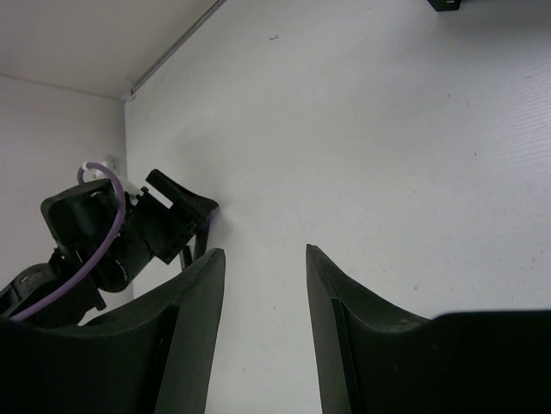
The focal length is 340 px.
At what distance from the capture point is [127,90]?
82.3cm

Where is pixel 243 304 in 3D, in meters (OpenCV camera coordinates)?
(-0.049, 0.137, 0.494)

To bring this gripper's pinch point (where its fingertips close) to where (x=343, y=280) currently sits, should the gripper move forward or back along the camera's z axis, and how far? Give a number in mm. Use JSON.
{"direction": "back", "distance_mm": 49}

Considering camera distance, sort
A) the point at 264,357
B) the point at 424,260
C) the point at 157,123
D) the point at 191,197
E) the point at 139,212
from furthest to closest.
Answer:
the point at 157,123
the point at 191,197
the point at 264,357
the point at 139,212
the point at 424,260

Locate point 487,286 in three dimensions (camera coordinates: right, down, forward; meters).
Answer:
(0.173, 0.063, 0.277)

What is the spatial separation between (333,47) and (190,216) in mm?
280

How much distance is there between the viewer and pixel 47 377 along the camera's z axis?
0.04 metres

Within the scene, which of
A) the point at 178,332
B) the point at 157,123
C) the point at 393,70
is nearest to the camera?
the point at 178,332

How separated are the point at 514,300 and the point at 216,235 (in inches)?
15.73

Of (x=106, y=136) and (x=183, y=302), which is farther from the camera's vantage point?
(x=106, y=136)

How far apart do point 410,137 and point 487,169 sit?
0.246 ft

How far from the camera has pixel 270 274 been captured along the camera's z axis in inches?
17.95

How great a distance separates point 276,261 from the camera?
0.45m

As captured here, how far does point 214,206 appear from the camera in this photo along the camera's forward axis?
0.53m

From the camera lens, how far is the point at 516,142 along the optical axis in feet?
0.87

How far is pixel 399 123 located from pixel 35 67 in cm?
75.4

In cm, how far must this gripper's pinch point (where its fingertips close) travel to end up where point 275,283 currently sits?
31.0

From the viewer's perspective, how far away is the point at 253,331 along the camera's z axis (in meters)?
0.48

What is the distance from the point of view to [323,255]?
0.418ft

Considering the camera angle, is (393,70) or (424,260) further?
(393,70)

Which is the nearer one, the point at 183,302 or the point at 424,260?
the point at 183,302

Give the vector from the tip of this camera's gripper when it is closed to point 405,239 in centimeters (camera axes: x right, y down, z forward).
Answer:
(12.9, 0.9, 17.7)

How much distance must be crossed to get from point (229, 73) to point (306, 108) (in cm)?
18.0

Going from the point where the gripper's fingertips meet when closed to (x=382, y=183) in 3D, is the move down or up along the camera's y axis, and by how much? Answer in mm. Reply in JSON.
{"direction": "up", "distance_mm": 46}

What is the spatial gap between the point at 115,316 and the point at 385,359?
0.06m

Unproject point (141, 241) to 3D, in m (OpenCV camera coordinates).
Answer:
(-0.160, 0.038, 0.401)

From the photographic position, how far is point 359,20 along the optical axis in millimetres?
367
